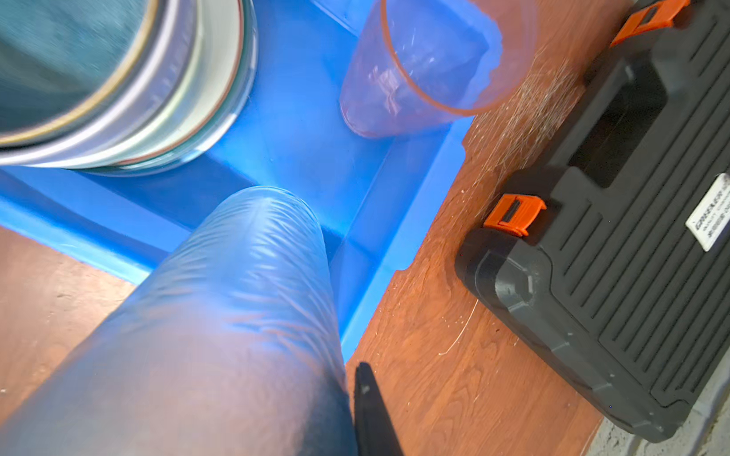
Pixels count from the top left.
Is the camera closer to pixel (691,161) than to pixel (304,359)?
nope

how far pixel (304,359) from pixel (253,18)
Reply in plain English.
Measured point to point, pixel (304,359) and pixel (253,18) are 24.3 cm apart.

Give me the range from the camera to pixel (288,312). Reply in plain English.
The photo places pixel (288,312) at a depth of 8.2 cm.

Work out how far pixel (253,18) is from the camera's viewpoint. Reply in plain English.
From the viewpoint of this photo, pixel (253,18) is 21.7 cm away.

